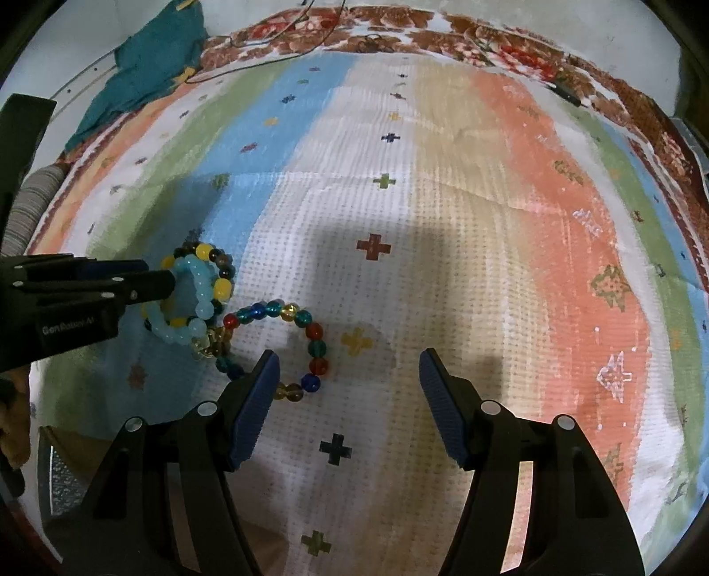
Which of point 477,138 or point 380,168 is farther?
point 477,138

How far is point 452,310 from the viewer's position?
143mm

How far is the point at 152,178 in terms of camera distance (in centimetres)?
22.9

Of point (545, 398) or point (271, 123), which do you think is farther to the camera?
point (271, 123)

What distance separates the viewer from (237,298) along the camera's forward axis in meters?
0.155

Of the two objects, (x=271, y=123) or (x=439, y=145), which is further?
(x=271, y=123)

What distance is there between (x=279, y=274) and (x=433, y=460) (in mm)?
133

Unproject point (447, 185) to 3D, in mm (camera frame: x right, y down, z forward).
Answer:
(69, -76, 182)

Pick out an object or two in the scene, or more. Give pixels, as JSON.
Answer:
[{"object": "teal cloth", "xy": [146, 58]}, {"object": "multicoloured bracelet", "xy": [275, 349]}, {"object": "thin black cable", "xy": [275, 40]}]

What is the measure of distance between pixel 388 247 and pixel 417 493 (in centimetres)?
13.7

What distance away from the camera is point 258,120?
257 mm

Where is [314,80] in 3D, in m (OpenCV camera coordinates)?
(-0.057, -0.301, 0.304)

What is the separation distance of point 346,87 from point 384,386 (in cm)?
34.6

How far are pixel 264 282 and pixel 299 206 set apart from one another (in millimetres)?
61

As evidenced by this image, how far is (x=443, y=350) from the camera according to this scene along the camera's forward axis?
0.133 meters

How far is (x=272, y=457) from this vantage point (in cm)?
11.4

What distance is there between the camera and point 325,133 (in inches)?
8.89

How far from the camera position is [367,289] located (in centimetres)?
15.1
